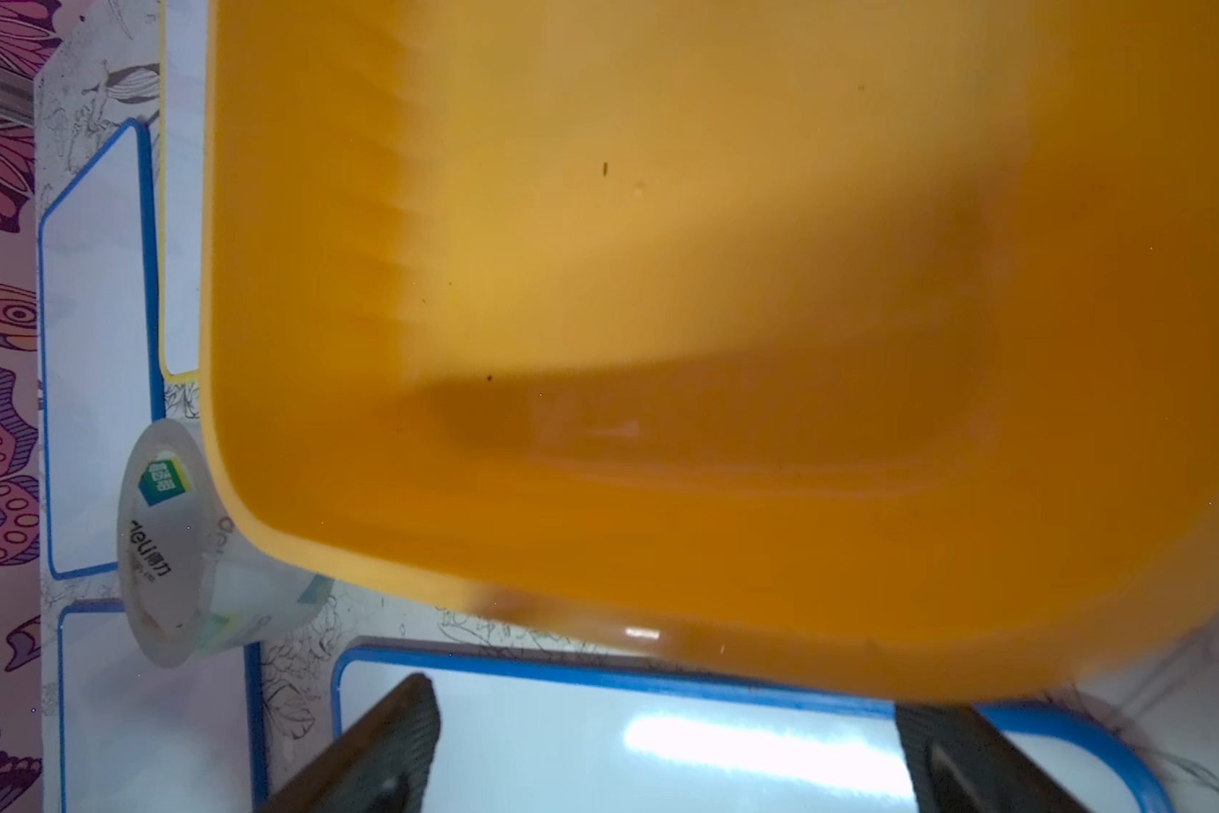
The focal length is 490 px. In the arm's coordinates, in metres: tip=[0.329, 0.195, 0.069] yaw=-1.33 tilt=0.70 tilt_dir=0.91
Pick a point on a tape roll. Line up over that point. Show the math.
Tape roll: at (209, 594)
Where the gripper would land: (758, 618)
Offset right in the picture: about -0.221 m
Offset up in the picture: about -0.010 m, ignoring height (the point only appears above the landing spot because of the viewpoint)
Picture right, in the arm's axes = (cos(yaw), sin(yaw)) = (cos(-1.33), sin(-1.33)) = (0.238, -0.971)
Picture up, in the arm's axes = (-sin(yaw), cos(yaw)) = (0.971, 0.238)
Move = offset right * picture right + offset up * picture up = -0.221 * (0.238, -0.971) + (-0.010) * (0.971, 0.238) = (-0.062, 0.212) m
New position = tip + move = (0.329, 0.195) + (-0.062, 0.212) = (0.267, 0.407) m
Length of the move = sqrt((-0.062)^2 + 0.212^2) = 0.221 m
Lined up already (within 0.02 m)? 0.221 >= 0.02, so no
